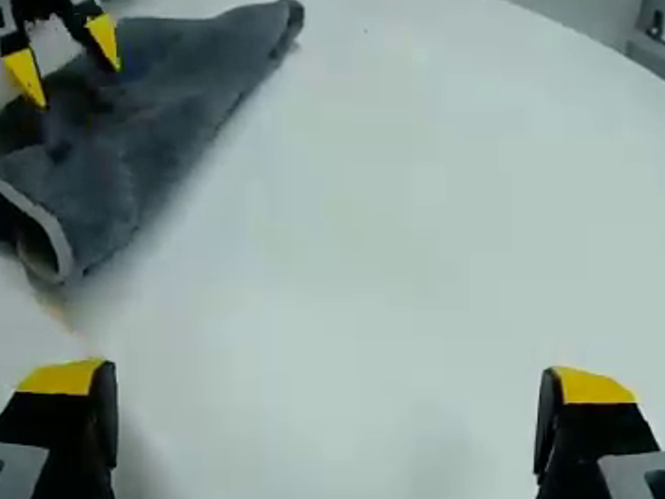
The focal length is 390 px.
The depth of the point at (128, 187) is 0.194 metres.
The range from the camera to the point at (586, 60) is 0.510 metres.
Along the optical axis, the point at (495, 276) is offset behind the point at (265, 448) by 0.065 metres.
The point at (361, 47) is farther from the camera than the point at (148, 189) by 0.194 metres.
The estimated distance from the point at (128, 187) to the point at (148, 189) is 0.014 metres.
